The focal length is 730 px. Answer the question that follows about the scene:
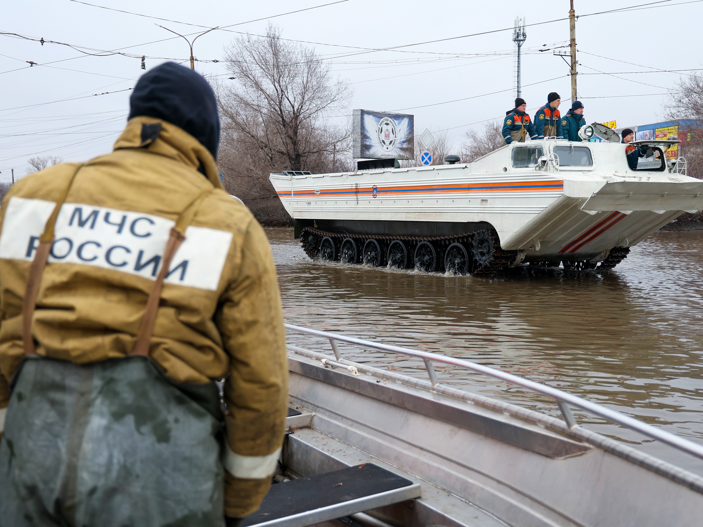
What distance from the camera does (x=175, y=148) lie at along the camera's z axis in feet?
6.15

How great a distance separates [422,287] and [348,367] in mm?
8799

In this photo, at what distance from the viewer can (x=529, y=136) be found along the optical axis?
14679 mm

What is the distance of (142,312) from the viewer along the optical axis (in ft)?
5.48

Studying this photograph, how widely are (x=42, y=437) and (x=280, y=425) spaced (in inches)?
21.8

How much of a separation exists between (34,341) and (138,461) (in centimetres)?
38

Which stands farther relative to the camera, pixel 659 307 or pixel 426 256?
pixel 426 256

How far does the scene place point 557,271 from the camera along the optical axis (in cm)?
1589

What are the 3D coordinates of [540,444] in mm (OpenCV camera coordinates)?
(793, 762, 3037)

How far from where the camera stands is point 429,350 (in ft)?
24.1

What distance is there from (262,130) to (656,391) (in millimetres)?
39615

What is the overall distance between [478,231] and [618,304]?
433cm

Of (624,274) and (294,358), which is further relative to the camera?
(624,274)

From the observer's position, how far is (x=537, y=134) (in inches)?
552

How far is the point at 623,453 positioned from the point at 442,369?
164 inches

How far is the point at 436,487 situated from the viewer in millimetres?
3392

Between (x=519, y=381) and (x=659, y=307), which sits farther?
(x=659, y=307)

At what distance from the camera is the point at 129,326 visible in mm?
1652

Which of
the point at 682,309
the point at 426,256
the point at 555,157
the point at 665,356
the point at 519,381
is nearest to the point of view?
the point at 519,381

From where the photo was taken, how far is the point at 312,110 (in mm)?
42532

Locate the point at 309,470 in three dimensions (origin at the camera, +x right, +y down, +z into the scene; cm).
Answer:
(-22, 112, 393)

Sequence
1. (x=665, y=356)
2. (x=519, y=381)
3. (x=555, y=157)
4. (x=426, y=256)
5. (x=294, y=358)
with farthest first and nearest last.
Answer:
(x=426, y=256) → (x=555, y=157) → (x=665, y=356) → (x=294, y=358) → (x=519, y=381)

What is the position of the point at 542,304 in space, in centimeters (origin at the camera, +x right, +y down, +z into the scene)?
(280, 60, 1061)
